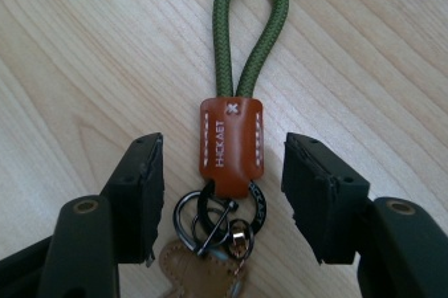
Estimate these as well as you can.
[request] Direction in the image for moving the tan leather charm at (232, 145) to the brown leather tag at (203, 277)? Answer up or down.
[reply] down
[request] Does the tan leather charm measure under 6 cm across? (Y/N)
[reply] Y
